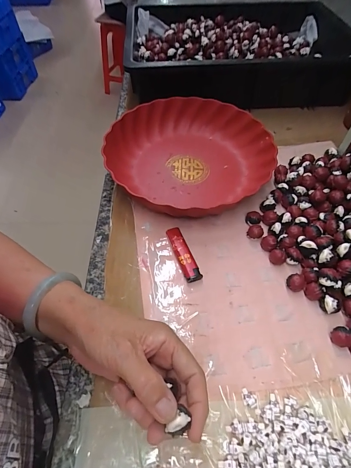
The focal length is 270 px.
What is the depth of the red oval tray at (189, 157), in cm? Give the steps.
Opposite edges: (102, 157), (277, 157)
Real span ≈ 26.5 cm
Span in the image = 277 - 102 = 175 px
Depth = focal length × real span / span in the image = 270 × 26.5 / 175 = 40.9 cm
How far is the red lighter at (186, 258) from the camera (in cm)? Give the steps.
Opposite edges: (170, 228), (195, 281)
Real span ≈ 7.2 cm
Span in the image = √((195 - 170)² + (281 - 228)²) = 59 px
Depth = focal length × real span / span in the image = 270 × 7.2 / 59 = 32.9 cm
